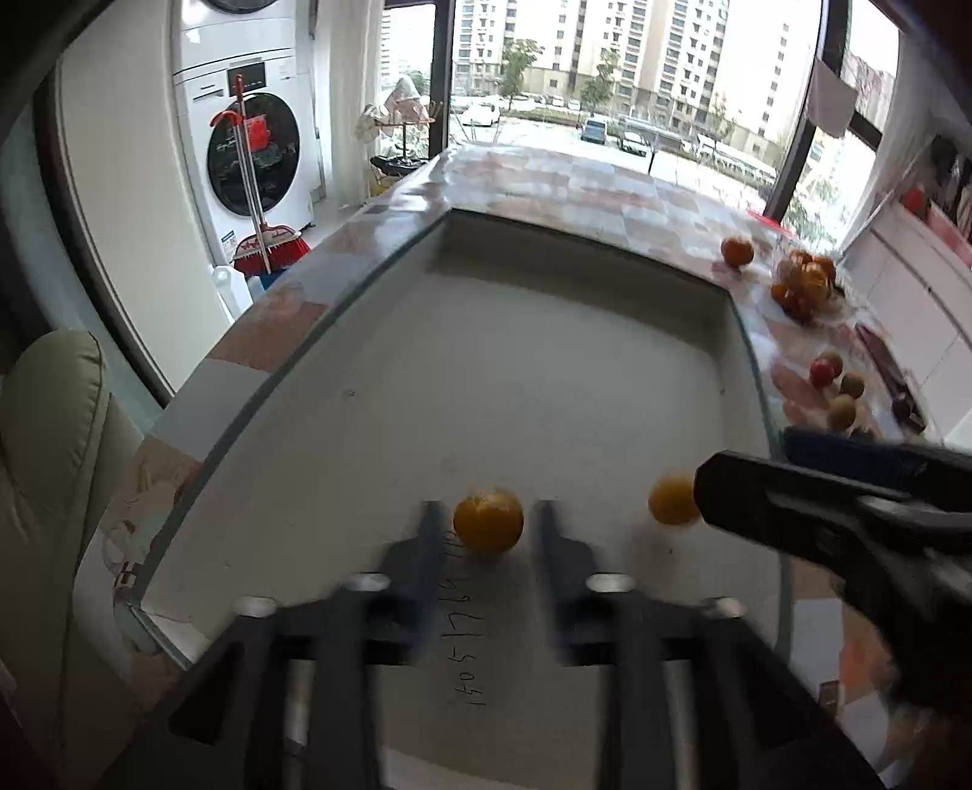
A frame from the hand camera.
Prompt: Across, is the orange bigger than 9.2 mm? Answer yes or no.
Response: Yes

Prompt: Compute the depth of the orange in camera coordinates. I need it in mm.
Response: 109 mm

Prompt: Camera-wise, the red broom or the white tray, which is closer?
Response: The white tray

